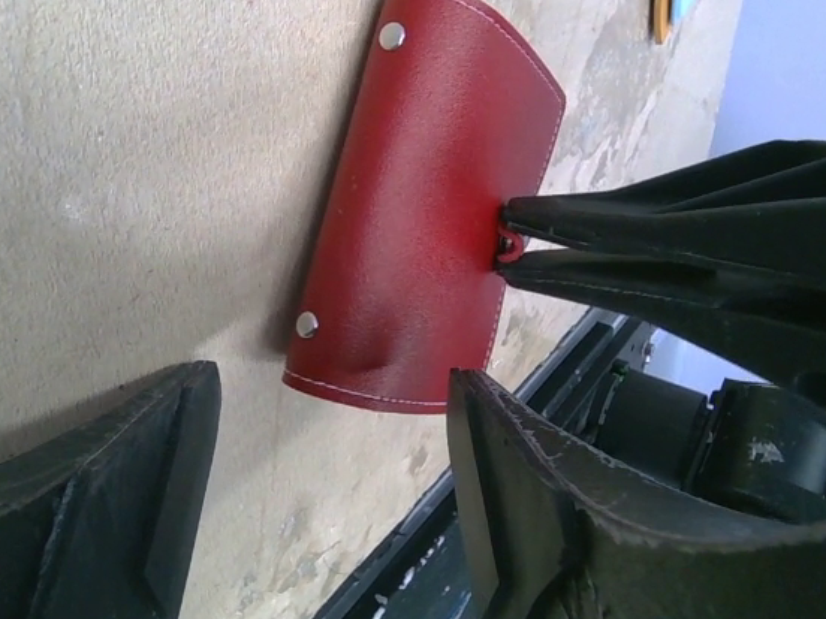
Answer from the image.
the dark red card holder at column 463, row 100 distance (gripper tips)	76 mm.
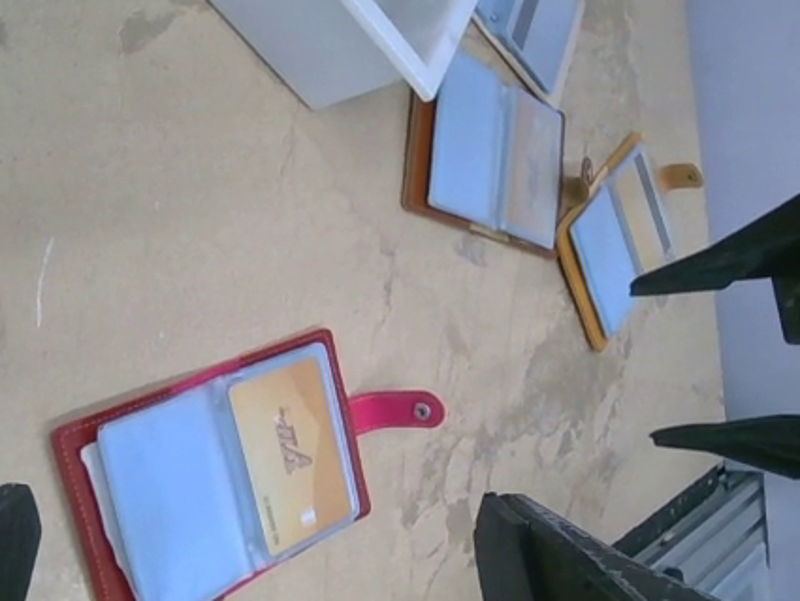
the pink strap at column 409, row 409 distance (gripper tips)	289 mm.
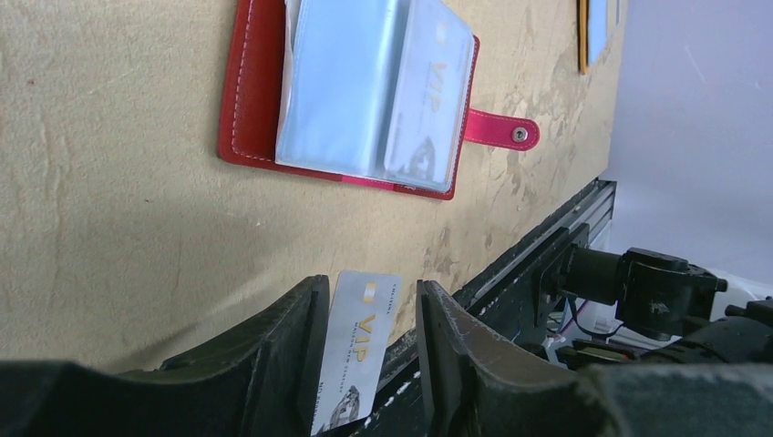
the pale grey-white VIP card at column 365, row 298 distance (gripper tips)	69 mm.
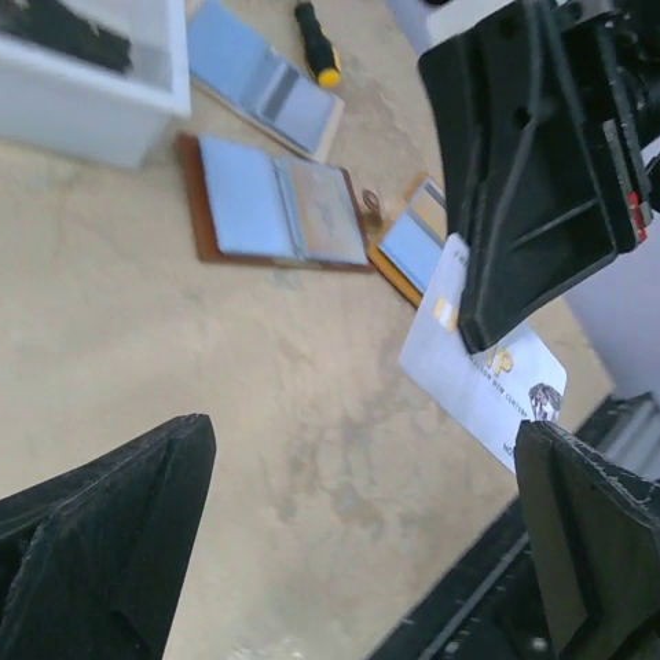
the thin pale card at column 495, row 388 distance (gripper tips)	72 mm.
